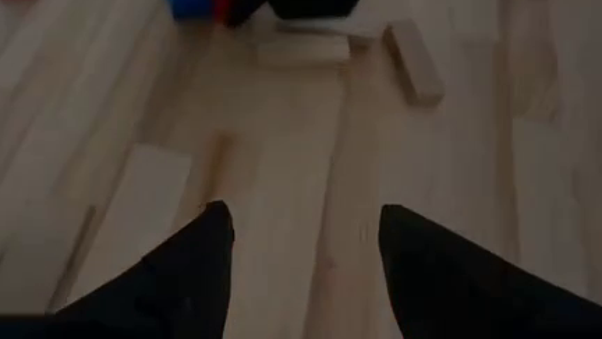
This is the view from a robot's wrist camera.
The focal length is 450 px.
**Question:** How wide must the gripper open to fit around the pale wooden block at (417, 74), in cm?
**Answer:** 2.9 centimetres

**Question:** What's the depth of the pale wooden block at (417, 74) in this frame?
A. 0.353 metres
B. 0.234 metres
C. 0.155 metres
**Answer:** A

